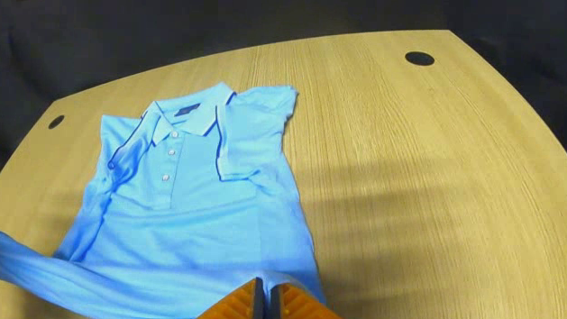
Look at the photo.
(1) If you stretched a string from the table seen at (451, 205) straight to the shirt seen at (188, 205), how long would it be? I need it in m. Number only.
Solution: 0.271
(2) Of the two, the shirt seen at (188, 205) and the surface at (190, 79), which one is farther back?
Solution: surface at (190, 79)
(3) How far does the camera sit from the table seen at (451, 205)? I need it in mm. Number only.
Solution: 246
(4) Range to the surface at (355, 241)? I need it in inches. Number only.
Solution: 9.6
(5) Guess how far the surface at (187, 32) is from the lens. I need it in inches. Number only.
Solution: 20.1
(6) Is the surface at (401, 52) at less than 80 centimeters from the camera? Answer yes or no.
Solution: Yes
